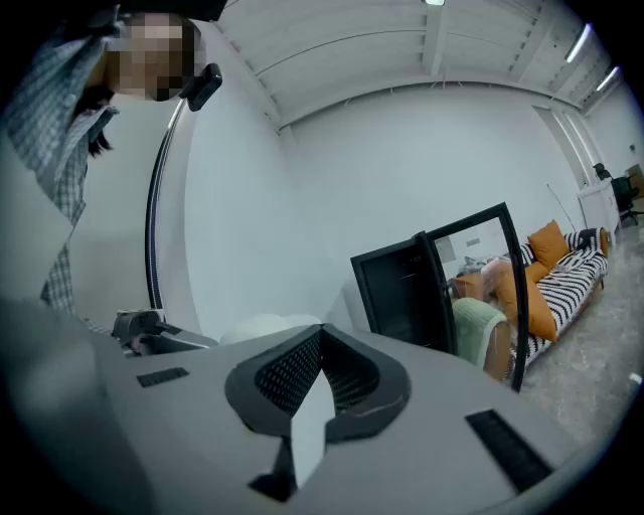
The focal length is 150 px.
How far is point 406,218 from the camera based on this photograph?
1.11 metres

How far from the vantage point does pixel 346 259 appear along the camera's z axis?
48.04 inches

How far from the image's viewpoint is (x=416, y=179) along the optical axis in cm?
109.2

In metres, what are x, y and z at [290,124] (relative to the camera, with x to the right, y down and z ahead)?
(-0.368, -1.522, 1.447)

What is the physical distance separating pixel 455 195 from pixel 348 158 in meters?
1.00

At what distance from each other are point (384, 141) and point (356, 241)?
1.02 metres

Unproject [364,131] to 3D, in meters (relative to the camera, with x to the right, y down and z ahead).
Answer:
(0.428, -1.222, 1.244)

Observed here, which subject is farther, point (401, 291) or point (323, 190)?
point (323, 190)

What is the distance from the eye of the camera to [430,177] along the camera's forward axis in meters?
1.06

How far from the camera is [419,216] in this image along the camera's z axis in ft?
3.53

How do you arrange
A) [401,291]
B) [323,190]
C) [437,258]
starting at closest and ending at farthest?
1. [437,258]
2. [401,291]
3. [323,190]

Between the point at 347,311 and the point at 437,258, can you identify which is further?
the point at 347,311

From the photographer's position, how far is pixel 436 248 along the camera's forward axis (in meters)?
0.59

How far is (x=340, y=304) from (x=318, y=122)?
1911 millimetres

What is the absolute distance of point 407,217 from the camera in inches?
43.52

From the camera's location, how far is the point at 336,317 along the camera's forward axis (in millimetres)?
1188

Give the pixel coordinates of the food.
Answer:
(263, 325)

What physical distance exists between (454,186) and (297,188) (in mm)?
1417
